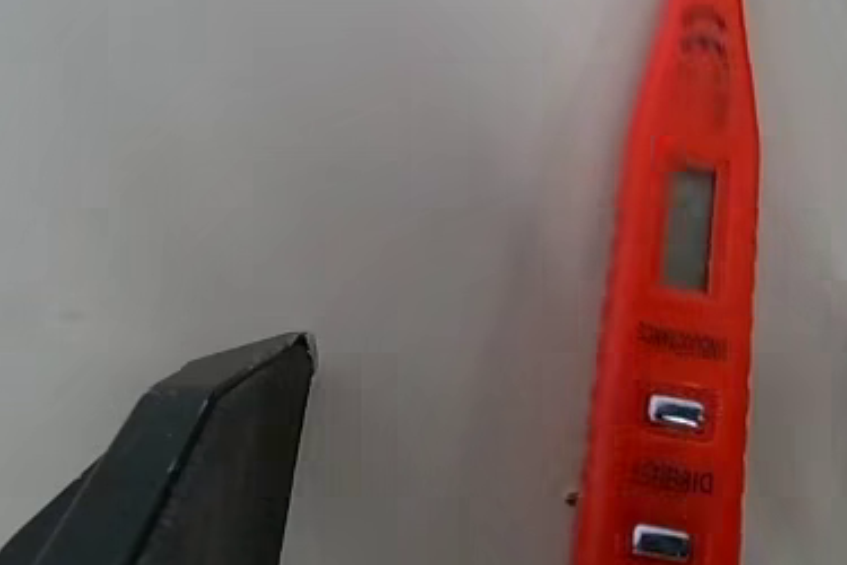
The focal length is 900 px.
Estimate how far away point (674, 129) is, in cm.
10.7
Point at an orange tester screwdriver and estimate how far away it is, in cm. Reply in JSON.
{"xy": [690, 258], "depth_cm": 10.2}
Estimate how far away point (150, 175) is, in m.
0.109
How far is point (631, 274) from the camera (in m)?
0.101
